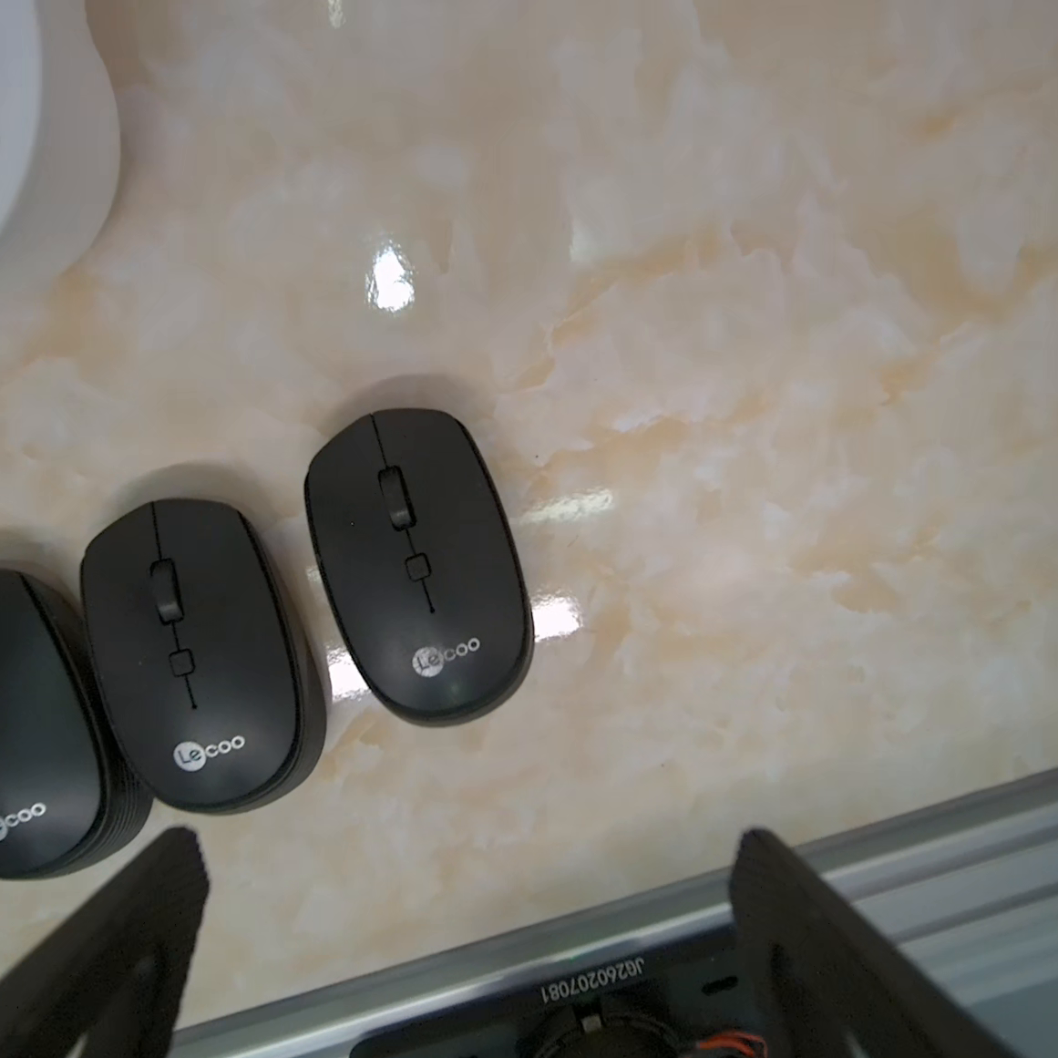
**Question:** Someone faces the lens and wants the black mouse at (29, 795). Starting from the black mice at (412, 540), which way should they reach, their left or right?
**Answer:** Right

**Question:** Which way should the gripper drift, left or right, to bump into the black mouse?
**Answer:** Left

